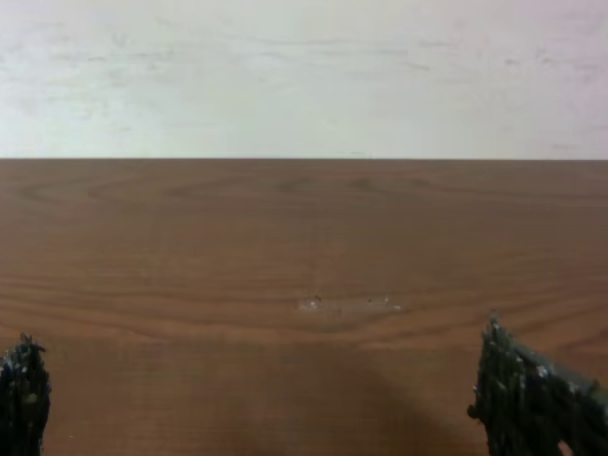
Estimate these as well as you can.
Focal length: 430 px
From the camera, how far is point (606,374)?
30.5 cm
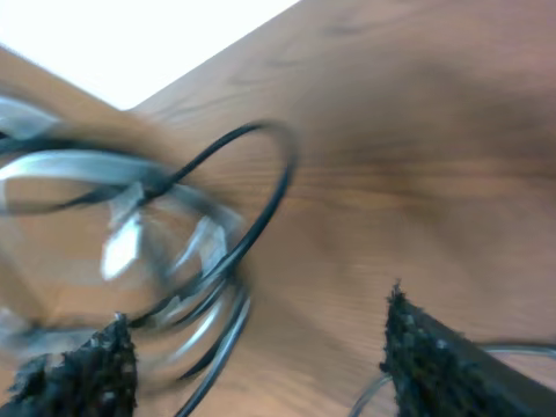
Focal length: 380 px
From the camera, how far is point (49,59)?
83.4 cm
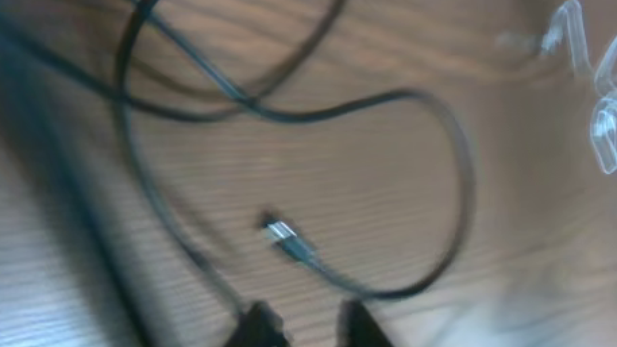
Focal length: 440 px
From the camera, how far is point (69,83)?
18.0 cm
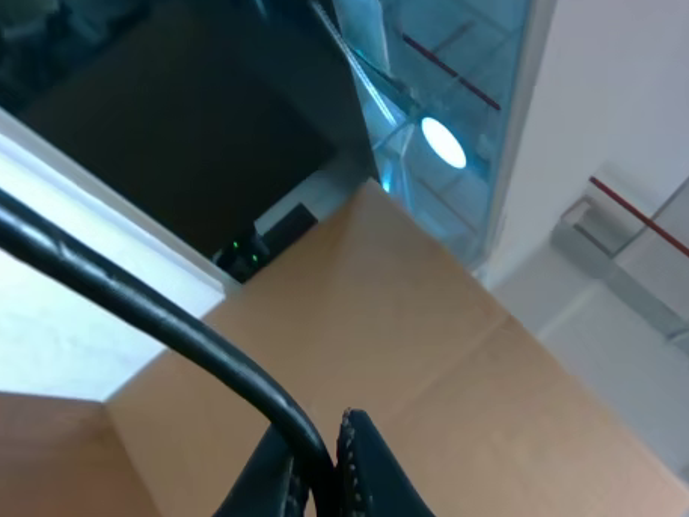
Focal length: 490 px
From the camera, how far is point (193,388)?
101.2 cm
